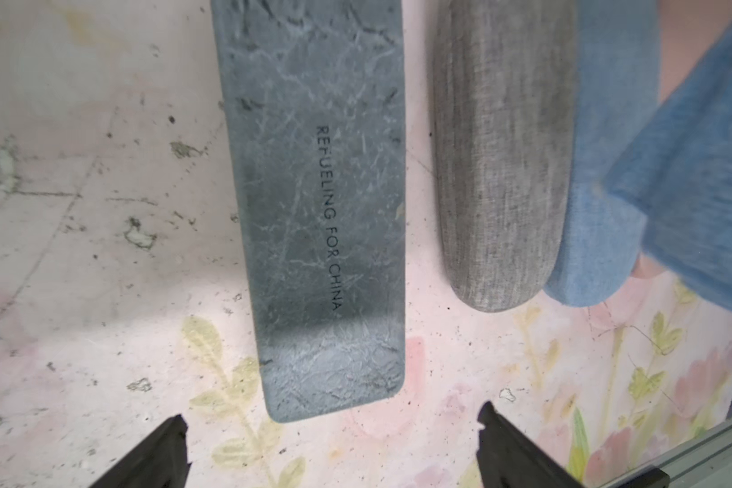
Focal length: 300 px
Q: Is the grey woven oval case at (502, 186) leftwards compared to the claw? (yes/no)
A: no
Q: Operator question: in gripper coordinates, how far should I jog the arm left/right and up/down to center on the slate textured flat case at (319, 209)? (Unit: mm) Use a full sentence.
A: The sideways and vertical offset from the gripper's axis to the slate textured flat case at (319, 209) is 6 millimetres left and 54 millimetres up.
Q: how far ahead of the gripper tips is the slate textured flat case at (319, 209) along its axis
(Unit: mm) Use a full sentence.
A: To be level with the slate textured flat case at (319, 209), the gripper must still advance 46 millimetres.
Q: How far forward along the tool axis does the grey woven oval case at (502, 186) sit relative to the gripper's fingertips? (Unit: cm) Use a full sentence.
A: The axial distance from the jaws to the grey woven oval case at (502, 186) is 7.2 centimetres.
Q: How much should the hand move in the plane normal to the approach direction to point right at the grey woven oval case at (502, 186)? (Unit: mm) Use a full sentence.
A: The in-plane displacement from the gripper axis to the grey woven oval case at (502, 186) amounts to 75 millimetres right and 56 millimetres up.
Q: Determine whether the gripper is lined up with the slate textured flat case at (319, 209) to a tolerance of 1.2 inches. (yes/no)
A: no
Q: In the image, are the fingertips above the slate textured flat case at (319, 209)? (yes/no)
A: No.
